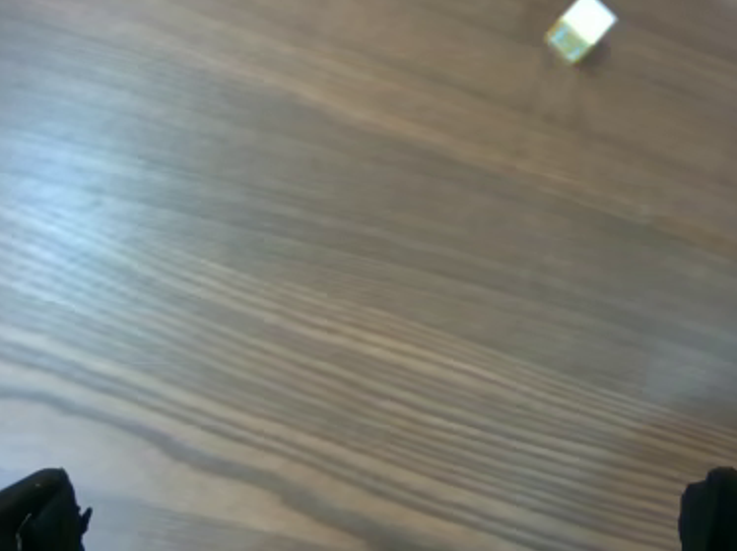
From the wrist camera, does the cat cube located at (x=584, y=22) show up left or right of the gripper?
right
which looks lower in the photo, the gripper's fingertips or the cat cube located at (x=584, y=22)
the gripper's fingertips
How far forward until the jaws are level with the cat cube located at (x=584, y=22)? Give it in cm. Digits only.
41.2
